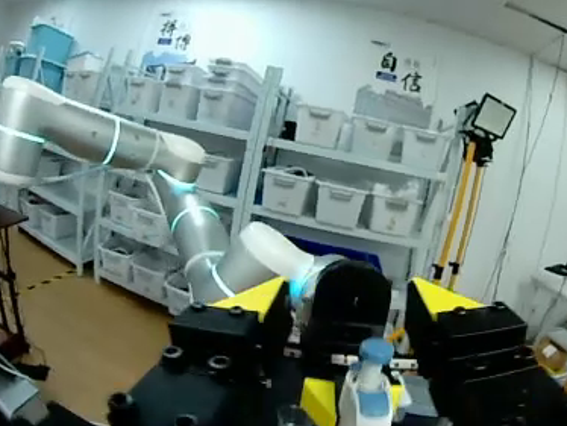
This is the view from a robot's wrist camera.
Ranking point (478,129) and point (144,138) by distance from the camera, which comes out farther? Use a full sentence.
In terms of distance to the camera, between point (478,129) and point (144,138) the larger belongs to point (478,129).
Ranking point (360,64) and point (300,190) by distance from the camera, which comes out farther? Use a full sentence.
In terms of distance to the camera, between point (360,64) and point (300,190) the larger belongs to point (360,64).
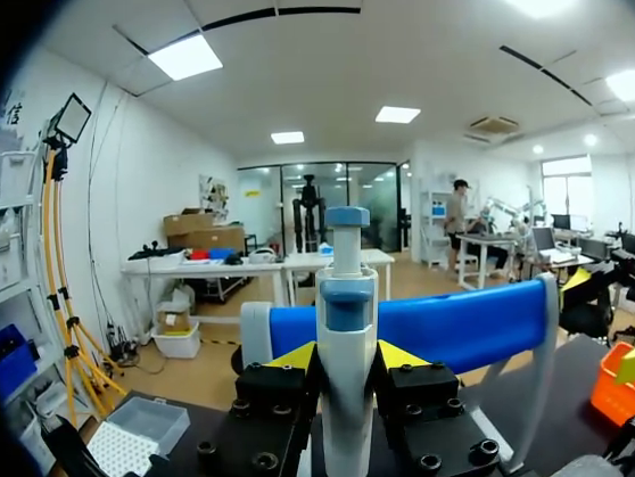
Ranking point (182,330) and point (219,202) by distance from the camera, which comes out farther? Use a full sentence.
In terms of distance to the camera, between point (182,330) and point (219,202) the larger belongs to point (219,202).
Ranking point (200,428) and point (191,180) by distance from the camera, which comes out farther? Use a full sentence.
In terms of distance to the camera, between point (200,428) and point (191,180) the larger belongs to point (191,180).
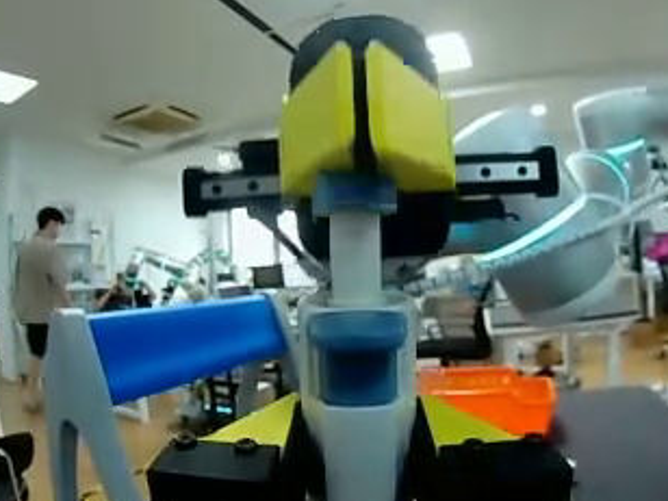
Ranking point (139,5) and point (591,463) by distance from the camera, which comes out farther? Use a full sentence.
In terms of distance to the camera, between point (139,5) and point (591,463) the larger belongs to point (139,5).
Ranking point (87,376) and point (61,24) by distance from the camera, which comes out farther? Use a full sentence.
In terms of distance to the camera, between point (87,376) and point (61,24) the larger belongs to point (61,24).
